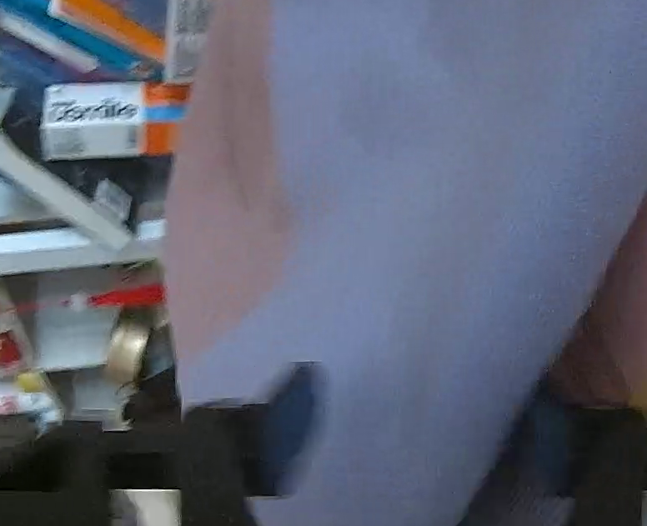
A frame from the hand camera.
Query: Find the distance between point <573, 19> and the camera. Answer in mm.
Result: Roughly 118 mm.
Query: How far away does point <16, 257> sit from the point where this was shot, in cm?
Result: Roughly 56 cm.
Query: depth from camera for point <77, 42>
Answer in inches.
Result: Roughly 19 in.
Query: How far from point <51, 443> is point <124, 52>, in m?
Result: Roughly 0.49 m.
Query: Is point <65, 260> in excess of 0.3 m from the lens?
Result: Yes.
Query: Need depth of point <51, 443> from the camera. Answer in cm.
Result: Roughly 8 cm.
